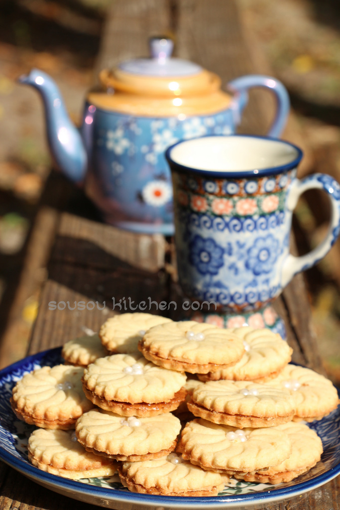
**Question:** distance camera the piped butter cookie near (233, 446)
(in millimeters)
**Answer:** 474mm

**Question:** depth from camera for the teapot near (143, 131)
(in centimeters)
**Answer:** 73.3cm

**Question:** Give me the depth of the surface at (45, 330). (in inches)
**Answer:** 24.8in

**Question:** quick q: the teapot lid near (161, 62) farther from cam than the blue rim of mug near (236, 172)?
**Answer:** yes

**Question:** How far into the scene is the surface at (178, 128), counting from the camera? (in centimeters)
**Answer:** 73.5cm

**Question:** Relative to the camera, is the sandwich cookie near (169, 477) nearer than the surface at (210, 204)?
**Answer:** yes

